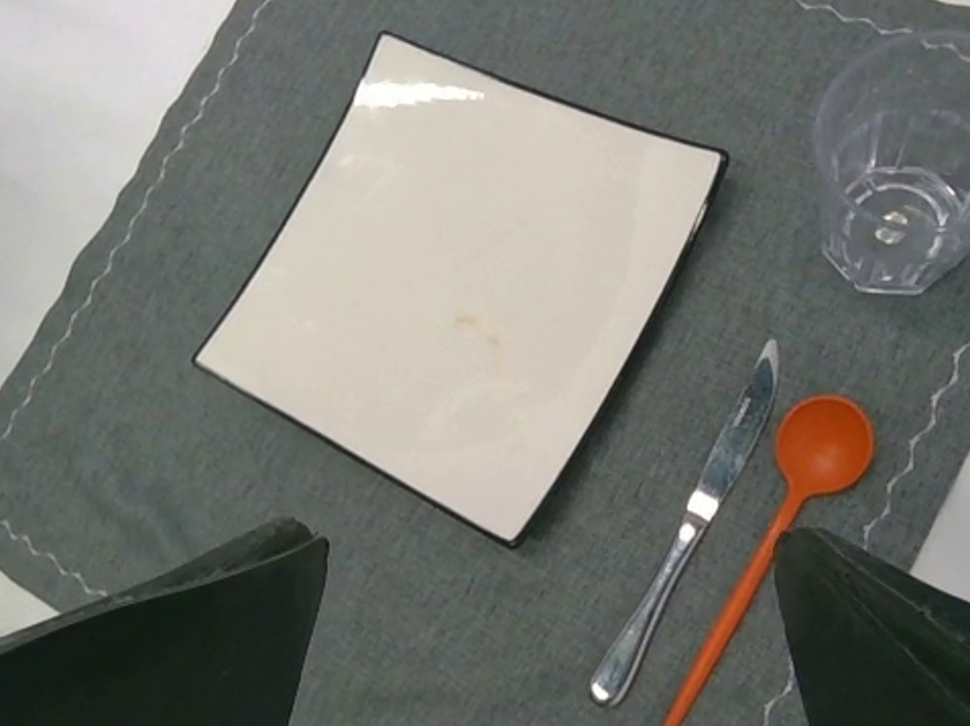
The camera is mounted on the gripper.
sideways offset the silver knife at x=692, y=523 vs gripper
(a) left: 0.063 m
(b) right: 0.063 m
b

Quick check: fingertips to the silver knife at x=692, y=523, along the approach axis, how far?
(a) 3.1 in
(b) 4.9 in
b

